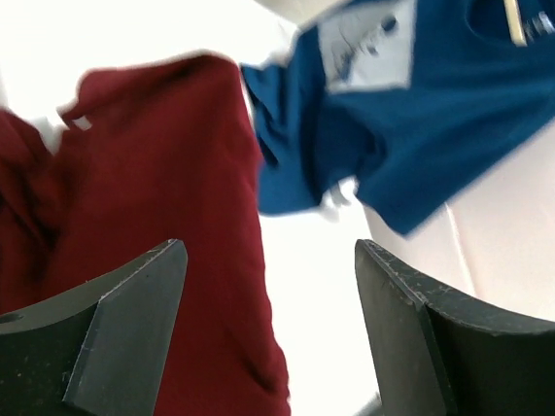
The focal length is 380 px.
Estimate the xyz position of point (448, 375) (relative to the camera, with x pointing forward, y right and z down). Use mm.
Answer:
(66, 30, 29)

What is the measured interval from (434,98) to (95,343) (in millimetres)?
524

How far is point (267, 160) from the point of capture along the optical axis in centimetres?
55.3

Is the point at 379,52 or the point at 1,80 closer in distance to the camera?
the point at 1,80

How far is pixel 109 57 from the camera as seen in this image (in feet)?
1.357

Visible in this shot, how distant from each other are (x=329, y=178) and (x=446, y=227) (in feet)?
0.897

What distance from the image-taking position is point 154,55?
0.464 meters

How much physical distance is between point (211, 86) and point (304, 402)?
1.395 ft

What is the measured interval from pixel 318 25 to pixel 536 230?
502mm

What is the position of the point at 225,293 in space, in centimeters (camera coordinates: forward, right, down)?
(20.0, -2.8, 4.5)

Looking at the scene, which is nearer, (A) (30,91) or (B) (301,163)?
(A) (30,91)

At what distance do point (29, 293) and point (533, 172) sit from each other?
0.712 m

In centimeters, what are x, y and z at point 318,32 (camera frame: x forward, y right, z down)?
(63.2, 6.8, -29.4)

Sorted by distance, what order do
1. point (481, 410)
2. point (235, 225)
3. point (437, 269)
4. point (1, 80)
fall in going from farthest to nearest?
point (437, 269)
point (1, 80)
point (235, 225)
point (481, 410)

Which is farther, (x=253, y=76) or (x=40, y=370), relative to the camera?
(x=253, y=76)

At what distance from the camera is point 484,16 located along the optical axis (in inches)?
19.74

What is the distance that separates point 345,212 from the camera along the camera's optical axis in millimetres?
705

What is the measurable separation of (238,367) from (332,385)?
38.8 centimetres

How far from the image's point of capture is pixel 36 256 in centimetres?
28.5

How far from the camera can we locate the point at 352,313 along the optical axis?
24.60 inches

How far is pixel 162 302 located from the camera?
0.121 meters

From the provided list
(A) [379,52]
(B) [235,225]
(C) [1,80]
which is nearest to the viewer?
(B) [235,225]

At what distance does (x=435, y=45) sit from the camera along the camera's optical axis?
1.757 feet
